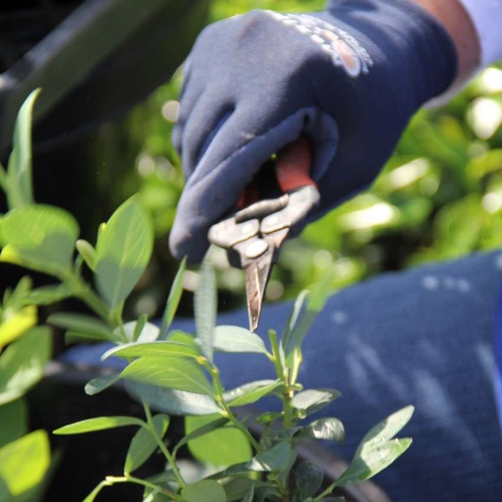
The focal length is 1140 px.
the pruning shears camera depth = 59.1 centimeters.
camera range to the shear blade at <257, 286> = 54.9 centimeters.
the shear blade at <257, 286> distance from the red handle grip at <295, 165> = 13.9 centimeters.
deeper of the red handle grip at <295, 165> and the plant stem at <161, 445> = The red handle grip.
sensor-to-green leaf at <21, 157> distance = 54.3 centimeters.
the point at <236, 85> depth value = 67.8 centimeters.
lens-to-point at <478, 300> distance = 89.5 centimeters.
